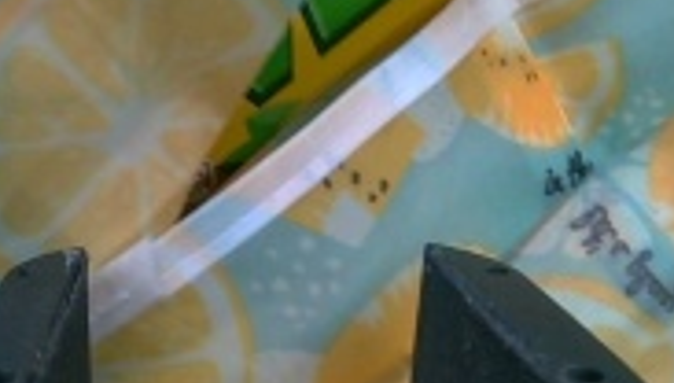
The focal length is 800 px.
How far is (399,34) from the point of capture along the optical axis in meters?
0.16

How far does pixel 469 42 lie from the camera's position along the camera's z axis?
0.509 feet

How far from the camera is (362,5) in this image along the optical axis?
0.479 ft

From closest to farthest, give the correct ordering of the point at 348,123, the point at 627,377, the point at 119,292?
the point at 627,377
the point at 119,292
the point at 348,123

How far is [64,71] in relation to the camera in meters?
0.12

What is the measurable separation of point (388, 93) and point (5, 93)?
0.222 ft

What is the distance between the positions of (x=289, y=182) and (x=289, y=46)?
0.02m

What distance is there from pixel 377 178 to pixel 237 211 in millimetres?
27

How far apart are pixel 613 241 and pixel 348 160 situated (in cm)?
4.8

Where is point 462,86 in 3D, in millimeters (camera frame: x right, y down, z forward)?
(22, -19, 155)

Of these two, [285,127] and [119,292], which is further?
[285,127]

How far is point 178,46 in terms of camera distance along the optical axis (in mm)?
125

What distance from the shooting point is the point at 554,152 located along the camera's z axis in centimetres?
15.9

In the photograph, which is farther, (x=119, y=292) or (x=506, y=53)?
(x=506, y=53)

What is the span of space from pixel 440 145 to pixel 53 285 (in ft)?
0.28

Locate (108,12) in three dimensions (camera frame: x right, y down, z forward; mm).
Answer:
(-33, -26, 116)

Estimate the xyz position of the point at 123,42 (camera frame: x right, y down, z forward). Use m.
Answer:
(-0.032, -0.023, 0.120)

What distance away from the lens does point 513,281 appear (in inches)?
3.78

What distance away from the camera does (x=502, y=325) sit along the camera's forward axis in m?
0.09

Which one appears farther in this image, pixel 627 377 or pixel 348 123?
pixel 348 123

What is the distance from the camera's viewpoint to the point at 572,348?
0.08 meters

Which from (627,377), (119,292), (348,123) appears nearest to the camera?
(627,377)
